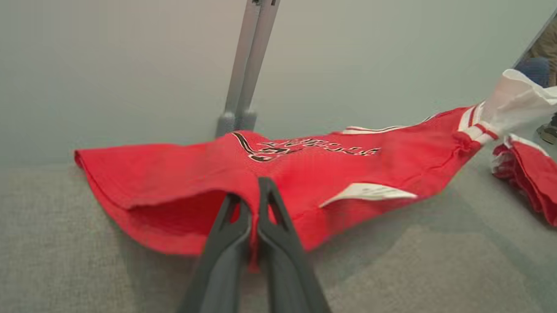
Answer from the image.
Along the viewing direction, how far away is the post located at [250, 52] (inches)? 22.8 inches
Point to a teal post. Not visible
